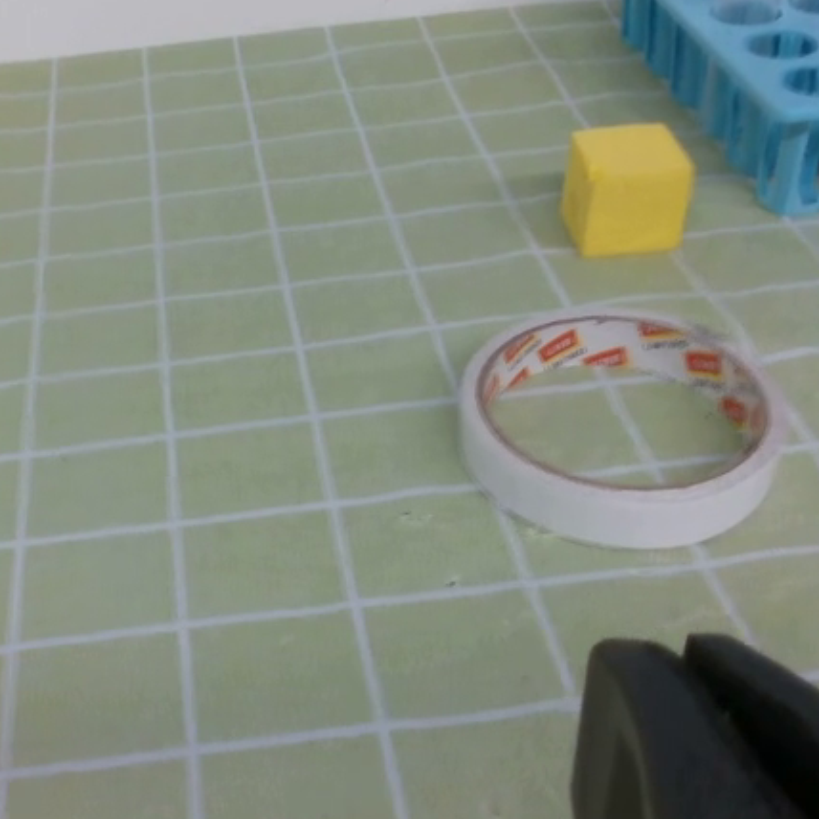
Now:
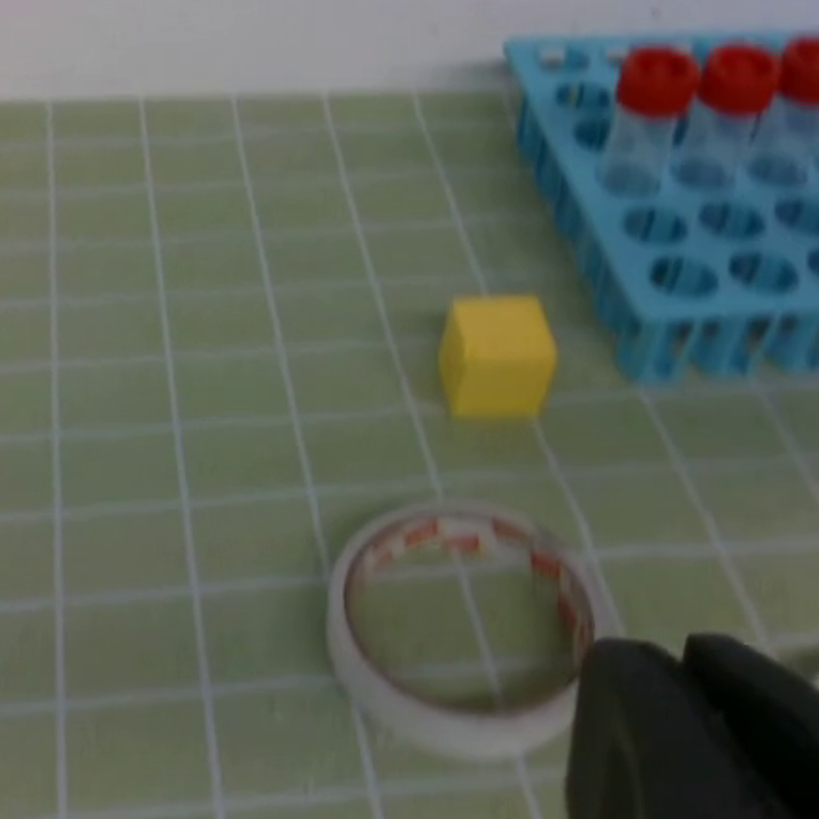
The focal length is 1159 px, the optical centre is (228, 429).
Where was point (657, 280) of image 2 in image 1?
[795, 86]
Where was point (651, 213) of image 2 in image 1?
[776, 38]
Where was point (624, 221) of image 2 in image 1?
[749, 45]
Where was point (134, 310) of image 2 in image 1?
[236, 199]
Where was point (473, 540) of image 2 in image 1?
[618, 353]
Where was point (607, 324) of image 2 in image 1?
[744, 166]
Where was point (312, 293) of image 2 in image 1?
[420, 170]
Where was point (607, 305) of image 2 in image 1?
[741, 144]
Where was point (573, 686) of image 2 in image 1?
[748, 456]
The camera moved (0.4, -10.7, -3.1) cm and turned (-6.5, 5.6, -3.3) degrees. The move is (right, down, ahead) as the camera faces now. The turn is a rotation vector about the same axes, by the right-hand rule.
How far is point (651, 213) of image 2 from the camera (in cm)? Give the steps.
In image 1: (776, 38)
Lens distortion: small
With the camera's turn undone = (776, 38) rotated by (6.5, -5.6, 3.3) degrees = (688, -65)
Parallax in y = -65 - 213 = -278 px
Pixels from centre = -65 - 429 = -494 px
Depth = (focal length * move down - pixels from centre * move ahead) / parallax = (1159 * (-10.7) - (-494) * (-3.1)) / (-278) = (-12401.3 - 1531.4) / (-278) = -13932.7 / (-278) = 50.1 cm
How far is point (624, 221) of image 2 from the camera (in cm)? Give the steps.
In image 1: (749, 45)
Lens distortion: small
With the camera's turn undone = (749, 45) rotated by (6.5, -5.6, 3.3) degrees = (662, -60)
Parallax in y = -60 - 221 = -281 px
Pixels from centre = -60 - 429 = -489 px
Depth = (focal length * move down - pixels from centre * move ahead) / parallax = (1159 * (-10.7) - (-489) * (-3.1)) / (-281) = (-12401.3 - 1515.9) / (-281) = -13917.2 / (-281) = 49.5 cm
